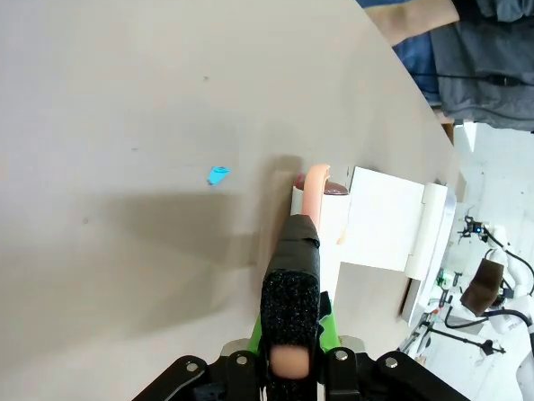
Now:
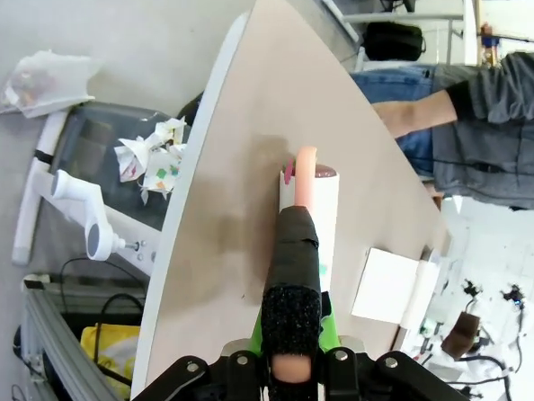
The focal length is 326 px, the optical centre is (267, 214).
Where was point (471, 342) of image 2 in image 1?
[495, 294]
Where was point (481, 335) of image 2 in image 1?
[505, 286]
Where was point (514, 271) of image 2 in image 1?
[533, 218]
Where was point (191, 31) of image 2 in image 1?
out of view
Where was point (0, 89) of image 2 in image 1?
out of view
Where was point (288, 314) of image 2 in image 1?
on the gripper
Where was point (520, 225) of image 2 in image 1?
out of view
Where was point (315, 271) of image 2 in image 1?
on the gripper
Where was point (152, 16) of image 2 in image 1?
out of view
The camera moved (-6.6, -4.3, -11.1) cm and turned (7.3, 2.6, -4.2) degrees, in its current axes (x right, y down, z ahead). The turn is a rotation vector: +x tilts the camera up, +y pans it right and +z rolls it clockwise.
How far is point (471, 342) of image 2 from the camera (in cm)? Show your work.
In image 1: (495, 294)
Lens distortion: too large to triangulate
Depth ≈ 88.9 cm
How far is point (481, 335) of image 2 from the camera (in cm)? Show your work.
In image 1: (505, 286)
Lens distortion: too large to triangulate
Depth ≈ 95.4 cm
